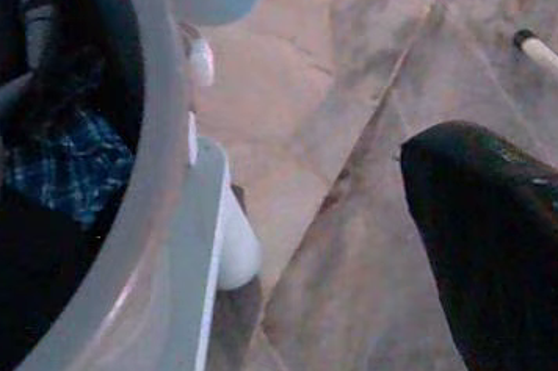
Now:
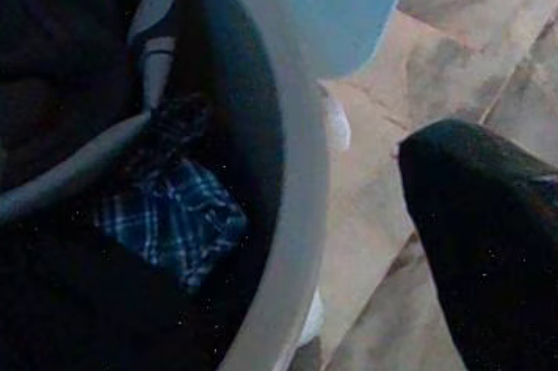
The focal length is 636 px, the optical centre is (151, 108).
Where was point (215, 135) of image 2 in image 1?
[107, 87]
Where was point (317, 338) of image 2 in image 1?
[256, 278]
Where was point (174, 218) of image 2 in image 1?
[71, 163]
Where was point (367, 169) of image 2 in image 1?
[297, 116]
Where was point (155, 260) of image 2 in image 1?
[52, 203]
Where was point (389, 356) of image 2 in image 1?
[324, 286]
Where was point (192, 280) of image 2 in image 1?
[85, 218]
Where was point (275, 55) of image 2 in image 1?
[140, 6]
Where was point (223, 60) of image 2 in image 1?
[105, 15]
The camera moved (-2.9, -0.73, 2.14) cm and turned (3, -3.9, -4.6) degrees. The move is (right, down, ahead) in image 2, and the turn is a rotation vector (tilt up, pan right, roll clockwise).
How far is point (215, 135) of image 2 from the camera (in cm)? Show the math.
Same point in image 1: (107, 87)
Lens distortion: small
Without the rotation = (107, 87) rotated by (-3, 3.9, 4.6) degrees = (151, 119)
Shift in x = 151 - 215 = -64 px
Pixels from centre = 151 - 151 = 0 px
Depth = (focal length * move right - pixels from centre * move ahead) / shift = (636 * (-2.9) - 0 * 2.14) / (-64) = (-1844.4 - 0) / (-64) = -1844.4 / (-64) = 28.8 cm
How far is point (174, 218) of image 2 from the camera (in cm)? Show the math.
Same point in image 1: (71, 163)
Lens distortion: small
Without the rotation = (71, 163) rotated by (-3, 3.9, 4.6) degrees = (109, 191)
Shift in x = 109 - 174 = -65 px
Pixels from centre = 109 - 151 = -42 px
Depth = (focal length * move right - pixels from centre * move ahead) / shift = (636 * (-2.9) - (-42) * 2.14) / (-65) = (-1844.4 - (-89.88)) / (-65) = -1754.52 / (-65) = 27.0 cm
